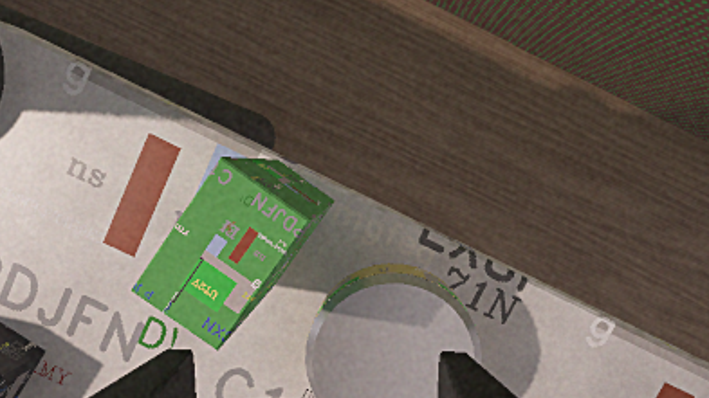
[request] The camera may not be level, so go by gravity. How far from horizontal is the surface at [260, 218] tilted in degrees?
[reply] about 0 deg
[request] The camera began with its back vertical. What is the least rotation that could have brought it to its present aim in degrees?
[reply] about 86 deg
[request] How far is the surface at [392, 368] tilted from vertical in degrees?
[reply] about 90 deg
